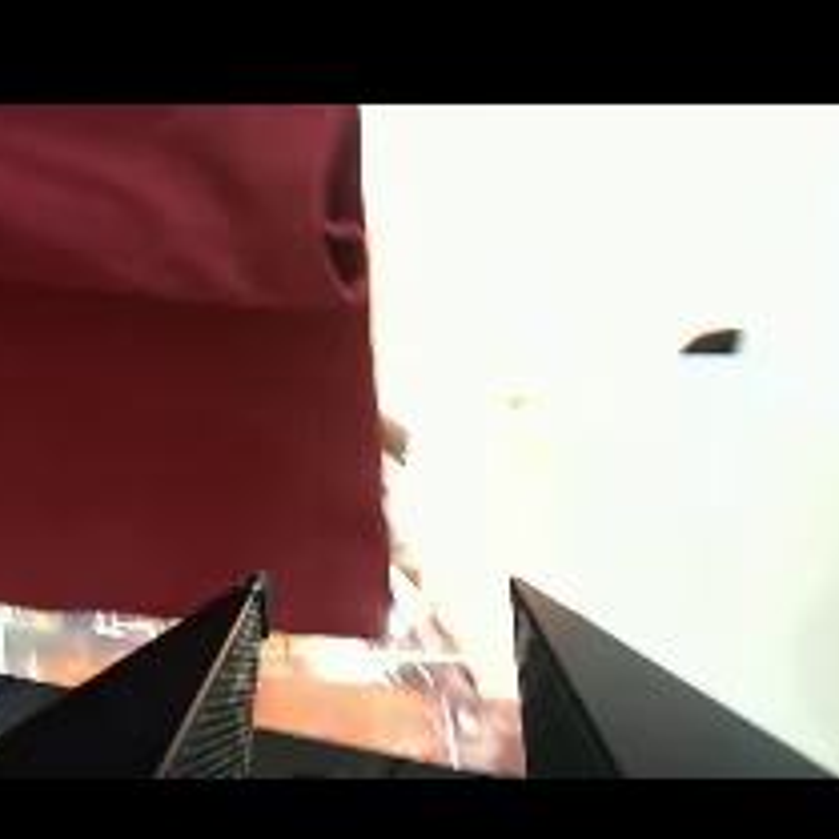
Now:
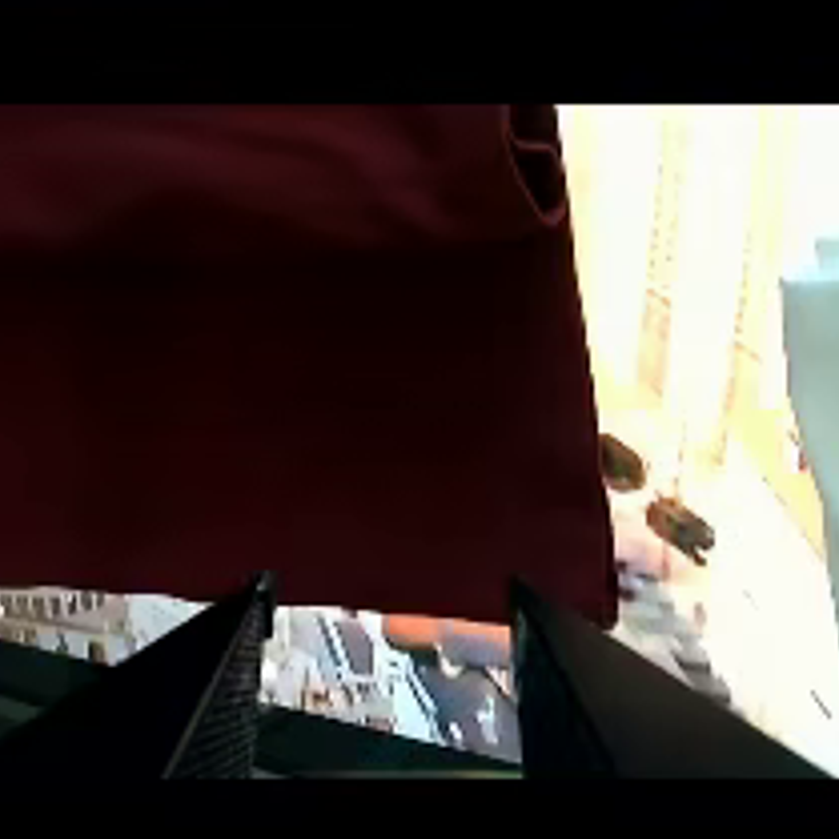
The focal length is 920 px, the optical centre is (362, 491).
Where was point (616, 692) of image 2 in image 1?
on the gripper
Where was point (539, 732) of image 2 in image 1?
on the gripper
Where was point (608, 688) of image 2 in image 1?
on the gripper
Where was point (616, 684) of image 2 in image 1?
on the gripper
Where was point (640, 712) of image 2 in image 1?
on the gripper
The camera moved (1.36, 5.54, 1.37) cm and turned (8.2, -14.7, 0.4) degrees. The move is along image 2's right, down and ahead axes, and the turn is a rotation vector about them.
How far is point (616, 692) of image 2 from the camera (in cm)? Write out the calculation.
Match in image 1: it moves with the camera, so can't triangulate
Depth ~ 15.0 cm
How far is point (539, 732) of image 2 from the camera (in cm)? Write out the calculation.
Match in image 1: it moves with the camera, so can't triangulate
Depth ~ 18.3 cm
